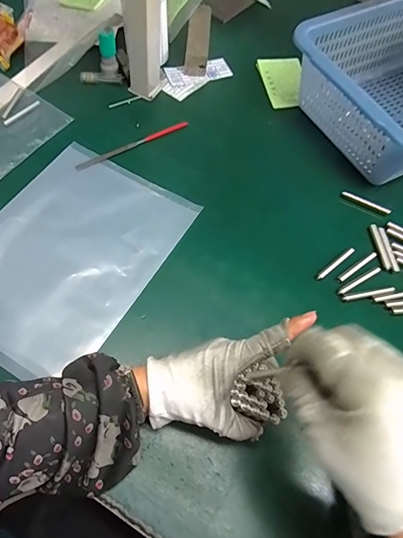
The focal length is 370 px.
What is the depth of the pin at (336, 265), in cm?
41.0
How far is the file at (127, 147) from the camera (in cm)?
47.9
